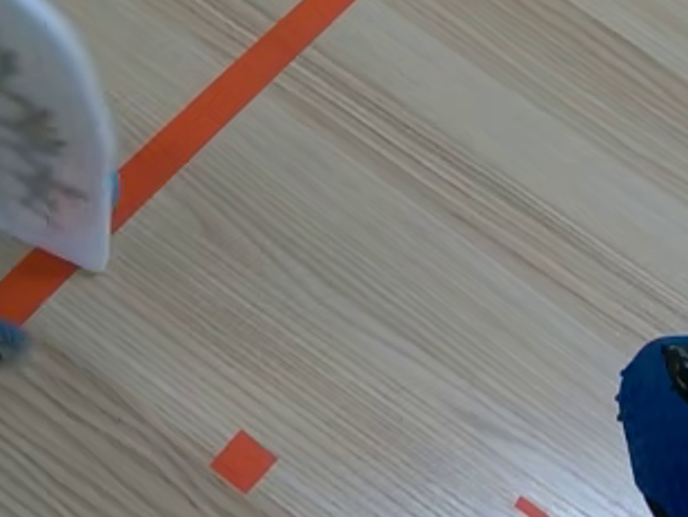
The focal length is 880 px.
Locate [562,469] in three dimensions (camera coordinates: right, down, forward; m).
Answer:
(0.094, 0.090, 0.368)

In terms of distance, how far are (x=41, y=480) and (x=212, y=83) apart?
20.2 cm

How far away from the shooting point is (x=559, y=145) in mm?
450

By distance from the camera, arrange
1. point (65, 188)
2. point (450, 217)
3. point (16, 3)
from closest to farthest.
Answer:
1. point (16, 3)
2. point (65, 188)
3. point (450, 217)

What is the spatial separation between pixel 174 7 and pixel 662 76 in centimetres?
26.4

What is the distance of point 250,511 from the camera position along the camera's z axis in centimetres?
33.4

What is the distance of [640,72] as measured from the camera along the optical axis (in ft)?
1.591

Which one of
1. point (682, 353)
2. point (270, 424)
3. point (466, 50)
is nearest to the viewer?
point (682, 353)

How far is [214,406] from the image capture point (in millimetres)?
352

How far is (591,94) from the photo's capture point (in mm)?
471

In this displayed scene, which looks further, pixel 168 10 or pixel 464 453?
pixel 168 10

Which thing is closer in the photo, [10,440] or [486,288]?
[10,440]

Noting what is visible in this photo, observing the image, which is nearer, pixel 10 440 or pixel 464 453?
pixel 10 440

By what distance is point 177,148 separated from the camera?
405 mm

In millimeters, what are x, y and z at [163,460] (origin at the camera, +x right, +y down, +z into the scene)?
(-71, 79, 337)

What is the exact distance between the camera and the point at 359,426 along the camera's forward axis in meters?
0.359

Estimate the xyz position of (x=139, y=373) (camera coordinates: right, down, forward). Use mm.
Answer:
(-83, 47, 352)

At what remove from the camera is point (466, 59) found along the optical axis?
46.5 cm

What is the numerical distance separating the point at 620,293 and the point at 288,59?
0.198m

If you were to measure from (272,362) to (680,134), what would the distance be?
0.258 m

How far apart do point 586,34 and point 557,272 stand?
154mm

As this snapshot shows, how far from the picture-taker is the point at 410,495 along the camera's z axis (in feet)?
1.147
